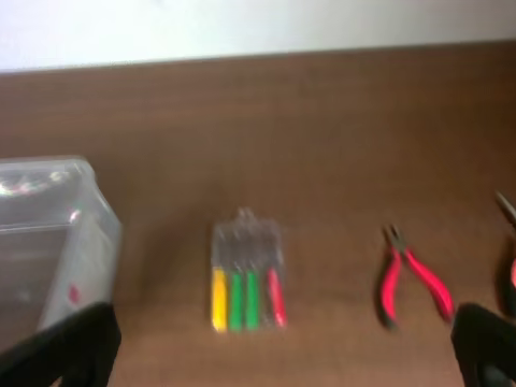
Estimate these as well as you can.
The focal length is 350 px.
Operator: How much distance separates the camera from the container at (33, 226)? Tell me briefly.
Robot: 39.8cm or so.
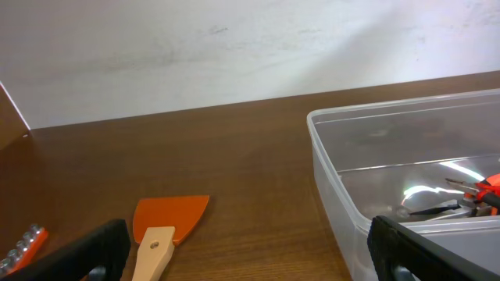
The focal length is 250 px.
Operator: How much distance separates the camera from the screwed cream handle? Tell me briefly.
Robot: 26.8cm or so.
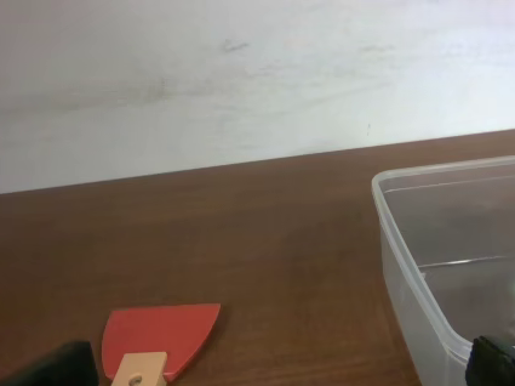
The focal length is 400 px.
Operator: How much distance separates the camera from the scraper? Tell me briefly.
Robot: 31.3cm or so.
